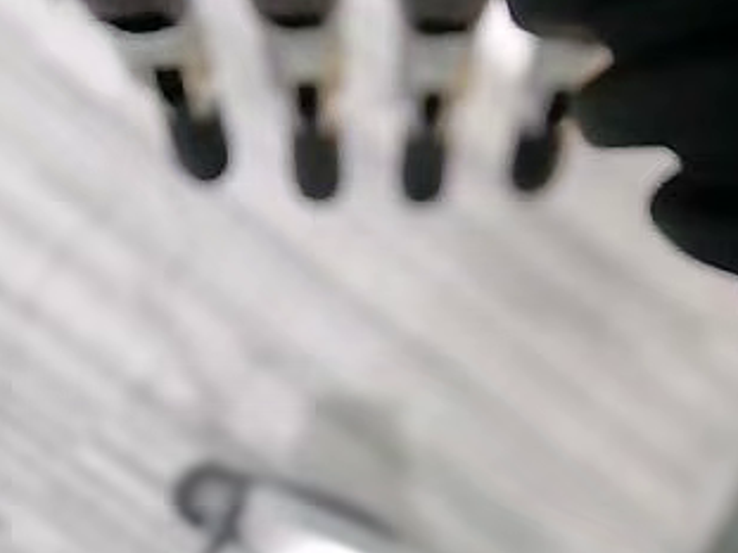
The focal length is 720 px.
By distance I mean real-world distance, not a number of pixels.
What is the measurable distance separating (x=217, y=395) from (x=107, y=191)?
0.19 meters

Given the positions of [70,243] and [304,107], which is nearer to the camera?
[304,107]

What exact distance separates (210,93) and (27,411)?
0.47 m

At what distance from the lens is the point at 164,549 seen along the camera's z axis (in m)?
0.53

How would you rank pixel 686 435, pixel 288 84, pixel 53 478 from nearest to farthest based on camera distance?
pixel 288 84 < pixel 53 478 < pixel 686 435

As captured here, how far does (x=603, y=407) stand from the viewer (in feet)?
2.07

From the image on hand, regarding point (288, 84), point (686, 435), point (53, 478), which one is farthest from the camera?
point (686, 435)

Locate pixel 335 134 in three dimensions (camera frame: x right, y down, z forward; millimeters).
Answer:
(-9, -39, 202)

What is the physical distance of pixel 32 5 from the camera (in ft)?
2.00

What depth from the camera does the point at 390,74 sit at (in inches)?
26.30

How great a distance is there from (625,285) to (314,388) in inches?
11.98

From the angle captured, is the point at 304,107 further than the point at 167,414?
No

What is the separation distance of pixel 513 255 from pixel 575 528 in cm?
24.1

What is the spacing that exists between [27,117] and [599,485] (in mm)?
569

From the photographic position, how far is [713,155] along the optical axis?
6.6 centimetres

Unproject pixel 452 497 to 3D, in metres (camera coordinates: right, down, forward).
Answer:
(0.068, 0.182, 0.580)

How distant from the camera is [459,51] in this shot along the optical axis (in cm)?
14.5

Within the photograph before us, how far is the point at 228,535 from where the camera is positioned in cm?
52.0

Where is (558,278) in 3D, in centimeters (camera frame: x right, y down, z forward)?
(17.1, 0.3, 65.5)

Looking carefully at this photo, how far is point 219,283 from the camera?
0.58 metres

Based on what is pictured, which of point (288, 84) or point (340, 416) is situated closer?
point (288, 84)

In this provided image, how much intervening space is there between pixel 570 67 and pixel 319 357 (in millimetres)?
480

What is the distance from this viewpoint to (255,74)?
638 mm
